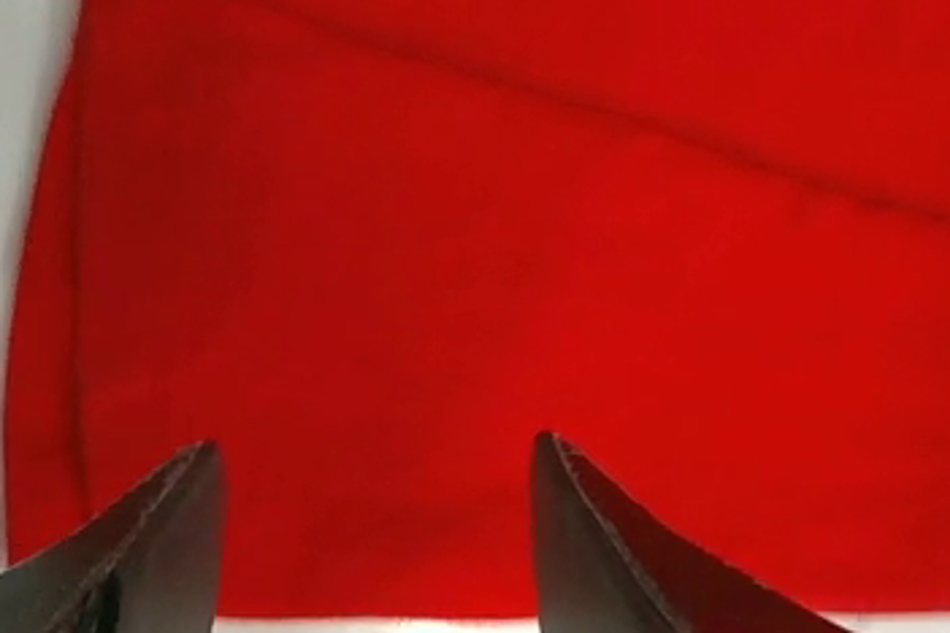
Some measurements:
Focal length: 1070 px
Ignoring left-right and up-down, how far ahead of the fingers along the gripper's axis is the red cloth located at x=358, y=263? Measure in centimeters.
6.7 centimeters.
